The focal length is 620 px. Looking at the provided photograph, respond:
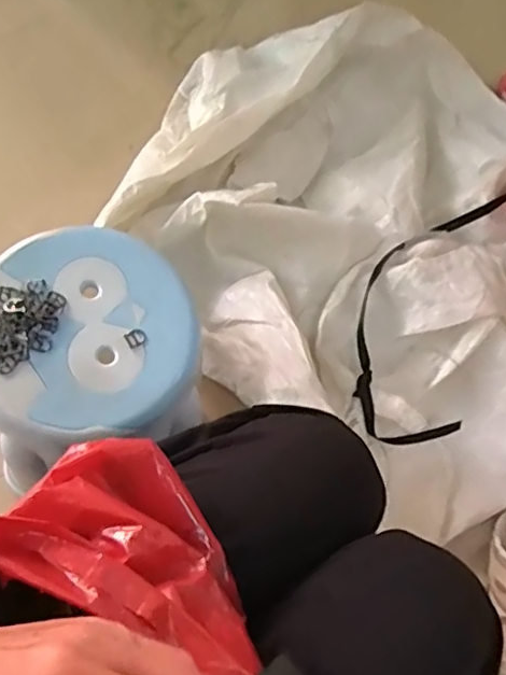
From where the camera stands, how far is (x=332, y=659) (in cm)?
32.3

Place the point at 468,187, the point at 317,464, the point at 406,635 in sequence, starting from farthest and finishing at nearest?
the point at 468,187
the point at 317,464
the point at 406,635

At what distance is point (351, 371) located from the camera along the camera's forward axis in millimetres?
796

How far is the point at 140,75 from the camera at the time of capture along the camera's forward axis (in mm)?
981

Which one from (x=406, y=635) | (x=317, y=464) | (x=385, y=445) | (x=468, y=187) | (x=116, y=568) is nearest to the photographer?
(x=116, y=568)

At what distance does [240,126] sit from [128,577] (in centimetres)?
69.6

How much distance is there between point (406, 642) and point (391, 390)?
1.568 ft

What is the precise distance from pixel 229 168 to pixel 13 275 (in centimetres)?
39.2

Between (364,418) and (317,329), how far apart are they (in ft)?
0.409

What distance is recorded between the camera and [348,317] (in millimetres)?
807

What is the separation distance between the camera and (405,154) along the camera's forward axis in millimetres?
921

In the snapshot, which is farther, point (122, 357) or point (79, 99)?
point (79, 99)

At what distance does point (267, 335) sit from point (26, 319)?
0.288 metres

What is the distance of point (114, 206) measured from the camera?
0.790 meters

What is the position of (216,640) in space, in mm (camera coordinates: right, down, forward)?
(-18, 146, 290)

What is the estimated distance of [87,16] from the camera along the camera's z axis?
3.238 feet

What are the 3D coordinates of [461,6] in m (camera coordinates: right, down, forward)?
(0.333, -0.540, 1.126)

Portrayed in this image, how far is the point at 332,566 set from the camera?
0.363 meters

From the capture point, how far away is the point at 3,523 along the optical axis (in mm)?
279

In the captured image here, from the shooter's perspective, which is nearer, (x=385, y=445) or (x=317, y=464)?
(x=317, y=464)

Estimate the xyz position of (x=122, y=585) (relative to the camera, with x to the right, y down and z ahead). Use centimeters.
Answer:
(-6.1, 11.5, 27.5)

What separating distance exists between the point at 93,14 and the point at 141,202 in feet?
1.221

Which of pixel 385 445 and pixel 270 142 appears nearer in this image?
pixel 385 445
